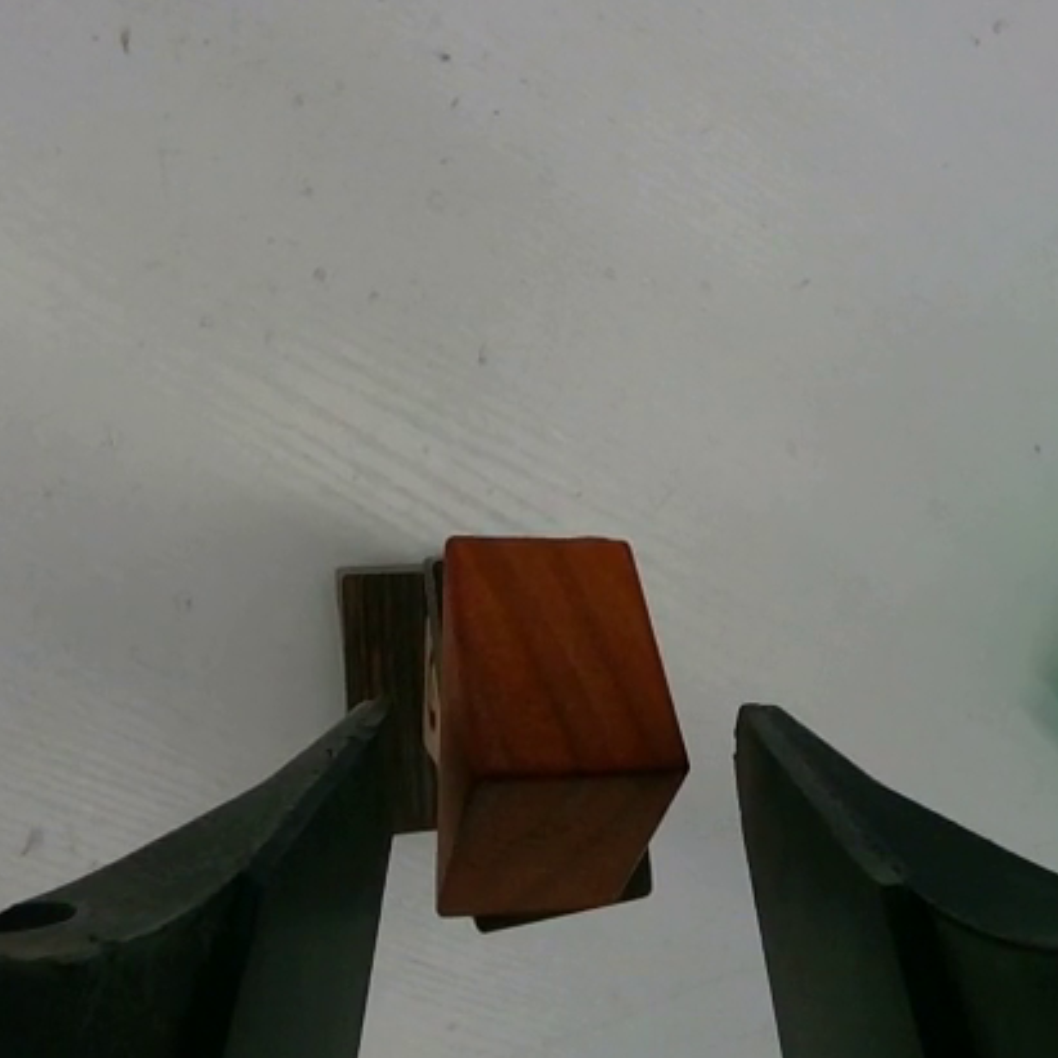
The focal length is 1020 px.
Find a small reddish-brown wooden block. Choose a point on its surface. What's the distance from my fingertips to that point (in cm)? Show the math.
Where the fingertips would meet: pixel (577, 702), depth ≈ 14.9 cm
Small reddish-brown wooden block: pixel (562, 755), depth ≈ 12.6 cm
Forward = object depth − fingertip depth = 12.6 − 14.9 = -2.3 cm
Right of the fingertips ≈ -0.2 cm
Down from the fingertips ≈ 0.4 cm
Distance = √(forward² + right² + down²) = √((-2.3)² + (-0.2)² + 0.4²) = 2.3 cm
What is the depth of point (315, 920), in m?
0.102
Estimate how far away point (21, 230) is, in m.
0.226
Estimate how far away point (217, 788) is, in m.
0.243
